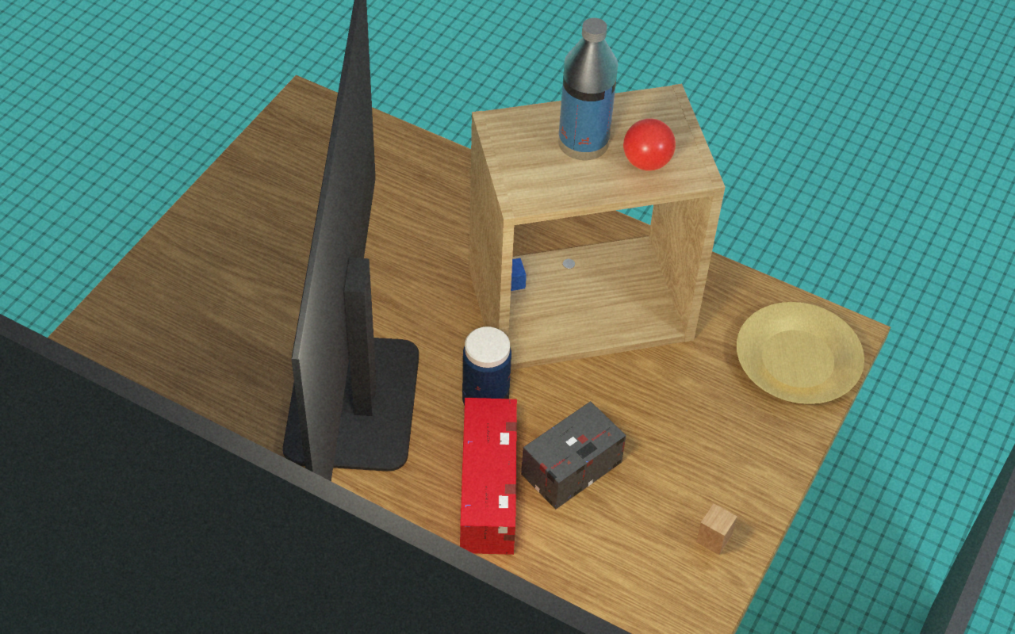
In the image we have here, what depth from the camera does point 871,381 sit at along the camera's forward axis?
10.022 ft

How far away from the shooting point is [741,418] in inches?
86.08

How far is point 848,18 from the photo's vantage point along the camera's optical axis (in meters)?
3.716

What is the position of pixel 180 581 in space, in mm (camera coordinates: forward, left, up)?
(1780, 371, -300)

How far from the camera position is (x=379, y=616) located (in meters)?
1.566

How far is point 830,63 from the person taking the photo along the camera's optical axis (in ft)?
11.864

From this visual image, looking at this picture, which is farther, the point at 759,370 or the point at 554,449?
the point at 759,370

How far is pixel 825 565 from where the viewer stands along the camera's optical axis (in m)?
2.799

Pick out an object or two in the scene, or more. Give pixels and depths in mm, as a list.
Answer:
- monitor (347, 307): 1970 mm
- bottle (587, 94): 1944 mm

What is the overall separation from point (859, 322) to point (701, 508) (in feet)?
1.350

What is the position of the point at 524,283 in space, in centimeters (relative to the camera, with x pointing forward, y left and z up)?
(228.9, -2.5, 4.9)

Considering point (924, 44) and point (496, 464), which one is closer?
point (496, 464)

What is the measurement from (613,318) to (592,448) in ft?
0.890

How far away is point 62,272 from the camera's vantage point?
3162 mm

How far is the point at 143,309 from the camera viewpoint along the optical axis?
89.47 inches

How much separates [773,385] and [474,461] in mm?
458

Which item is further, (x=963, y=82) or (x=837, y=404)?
(x=963, y=82)

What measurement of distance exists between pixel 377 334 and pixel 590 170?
0.432m
